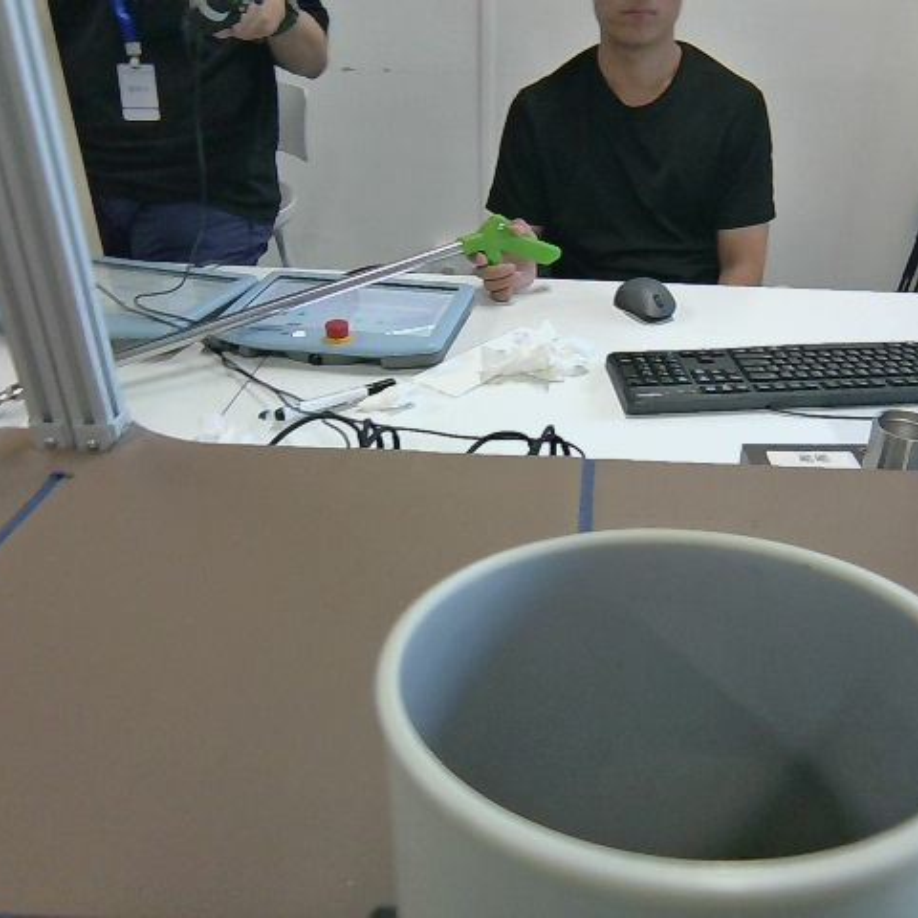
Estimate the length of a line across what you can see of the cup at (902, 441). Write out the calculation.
Real size ≈ 5.1 cm
Edges: (901, 470), (905, 412)
Size in the image = √((905 - 901)² + (470 - 412)²) = 58 px
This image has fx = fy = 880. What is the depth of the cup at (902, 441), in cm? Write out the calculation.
Distance from the camera = focal length × real size / size in the image = 880 × 5.1 / 58 = 77.4 cm
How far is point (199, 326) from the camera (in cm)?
105.6
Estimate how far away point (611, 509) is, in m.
0.656
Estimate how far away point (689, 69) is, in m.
1.451
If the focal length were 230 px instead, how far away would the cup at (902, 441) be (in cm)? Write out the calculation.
Distance from the camera = focal length × real size / size in the image = 230 × 5.1 / 58 = 20.2 cm
